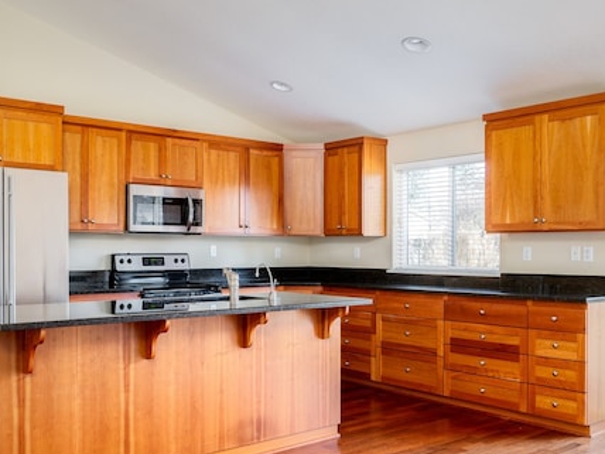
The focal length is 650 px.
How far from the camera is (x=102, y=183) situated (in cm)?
523

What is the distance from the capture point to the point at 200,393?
3.42m

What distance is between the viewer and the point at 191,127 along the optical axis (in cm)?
613

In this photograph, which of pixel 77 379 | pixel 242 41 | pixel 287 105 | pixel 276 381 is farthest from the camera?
pixel 287 105

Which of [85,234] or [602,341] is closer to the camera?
[602,341]

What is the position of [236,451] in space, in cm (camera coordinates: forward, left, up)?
(355, 36, -125)

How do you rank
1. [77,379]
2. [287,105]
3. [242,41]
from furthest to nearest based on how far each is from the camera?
[287,105], [242,41], [77,379]

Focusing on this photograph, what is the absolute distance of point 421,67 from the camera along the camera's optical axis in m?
4.71

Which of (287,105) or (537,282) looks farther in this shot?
(287,105)

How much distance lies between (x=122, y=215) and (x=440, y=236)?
2.74 meters

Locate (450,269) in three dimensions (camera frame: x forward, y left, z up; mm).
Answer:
(5648, -1281, -370)

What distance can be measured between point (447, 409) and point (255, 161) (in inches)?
112

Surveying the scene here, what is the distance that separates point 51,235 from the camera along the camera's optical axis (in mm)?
4522

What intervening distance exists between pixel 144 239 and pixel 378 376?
237cm

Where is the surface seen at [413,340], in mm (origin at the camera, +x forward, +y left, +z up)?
(5104, -874, -893)

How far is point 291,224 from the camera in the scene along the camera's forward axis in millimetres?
6331

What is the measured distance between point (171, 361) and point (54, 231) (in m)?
1.74

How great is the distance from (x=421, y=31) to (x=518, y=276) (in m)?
2.04

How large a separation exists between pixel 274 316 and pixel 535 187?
2164 millimetres

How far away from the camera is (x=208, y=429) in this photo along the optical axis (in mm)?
3432

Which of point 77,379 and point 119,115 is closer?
point 77,379

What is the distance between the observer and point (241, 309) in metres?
3.28

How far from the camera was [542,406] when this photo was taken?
168 inches
